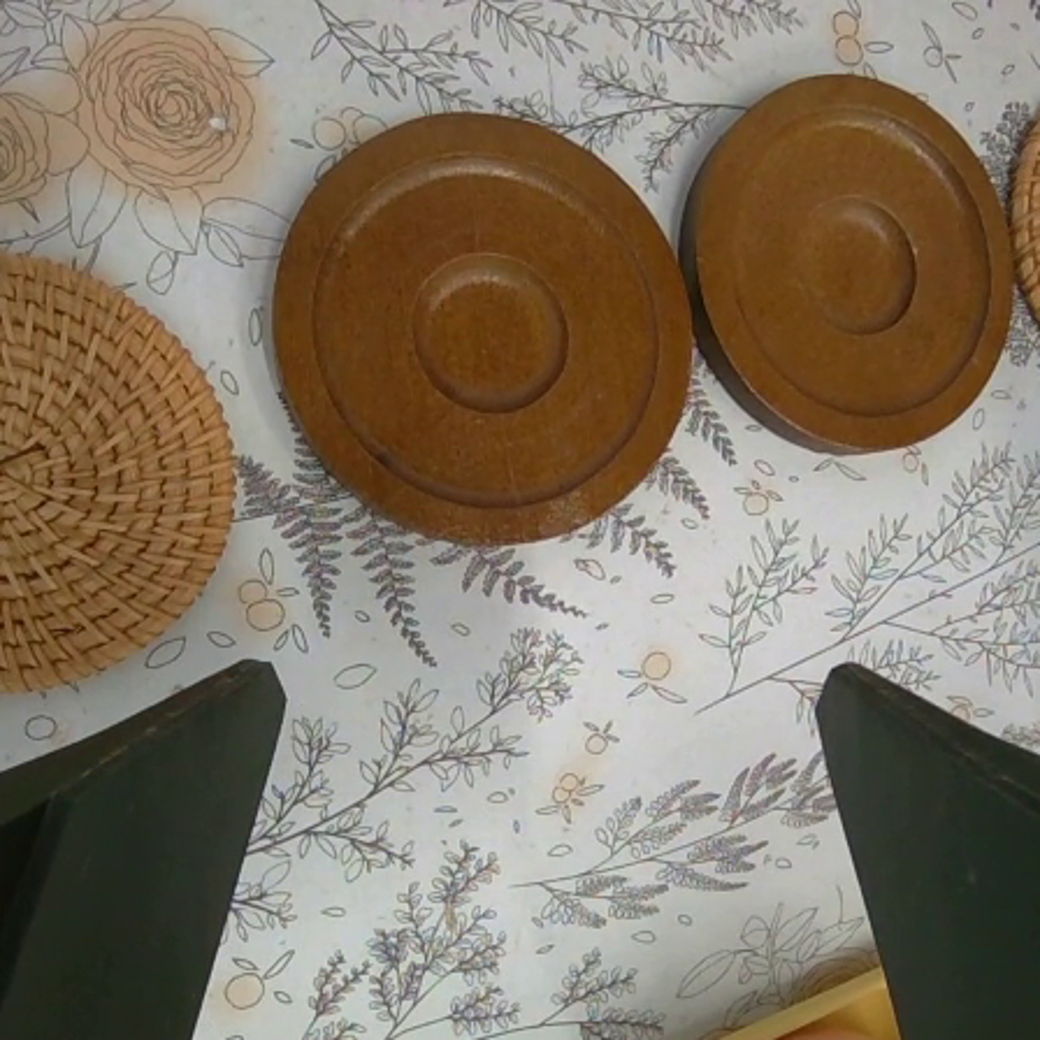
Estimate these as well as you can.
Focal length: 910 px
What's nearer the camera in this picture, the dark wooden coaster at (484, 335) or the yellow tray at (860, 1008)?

the dark wooden coaster

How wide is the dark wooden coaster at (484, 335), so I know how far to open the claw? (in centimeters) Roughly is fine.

approximately 11 centimeters

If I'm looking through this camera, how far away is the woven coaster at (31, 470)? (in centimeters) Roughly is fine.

approximately 20 centimeters

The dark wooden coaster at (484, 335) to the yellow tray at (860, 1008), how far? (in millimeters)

approximately 225 millimeters

